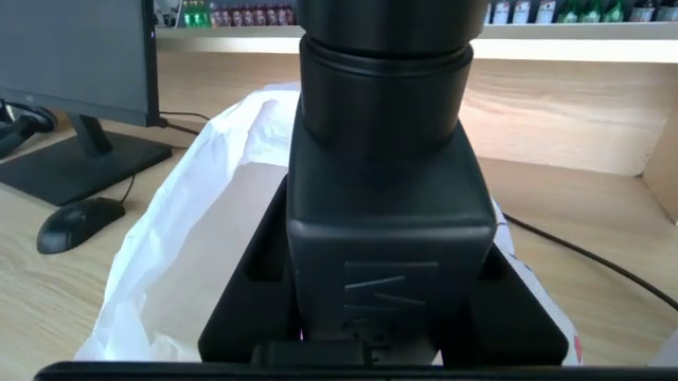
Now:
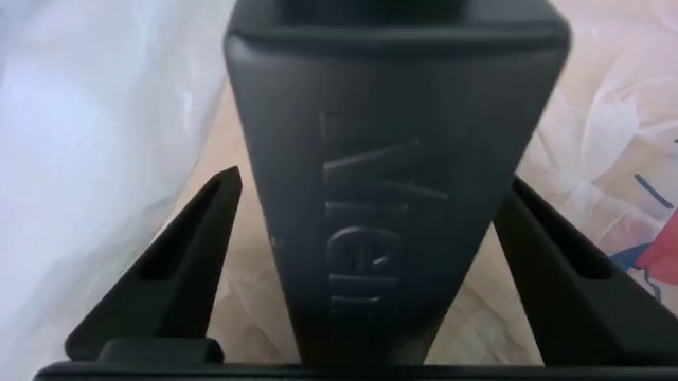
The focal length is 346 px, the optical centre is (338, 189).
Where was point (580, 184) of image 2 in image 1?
hidden
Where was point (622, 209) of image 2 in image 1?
hidden
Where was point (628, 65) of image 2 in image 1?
hidden
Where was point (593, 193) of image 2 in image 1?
hidden
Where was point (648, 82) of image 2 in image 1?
hidden
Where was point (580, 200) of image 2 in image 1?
hidden
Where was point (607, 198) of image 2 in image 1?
hidden
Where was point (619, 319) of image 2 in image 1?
on the gripper
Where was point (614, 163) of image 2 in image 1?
hidden
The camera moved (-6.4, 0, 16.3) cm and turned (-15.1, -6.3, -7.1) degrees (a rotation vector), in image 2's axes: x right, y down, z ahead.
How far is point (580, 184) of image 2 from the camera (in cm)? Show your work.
Match in image 1: hidden, so can't triangulate
Depth by eye: about 15.3 cm
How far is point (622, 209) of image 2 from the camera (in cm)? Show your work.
Match in image 1: hidden, so can't triangulate
Depth by eye: about 14.3 cm
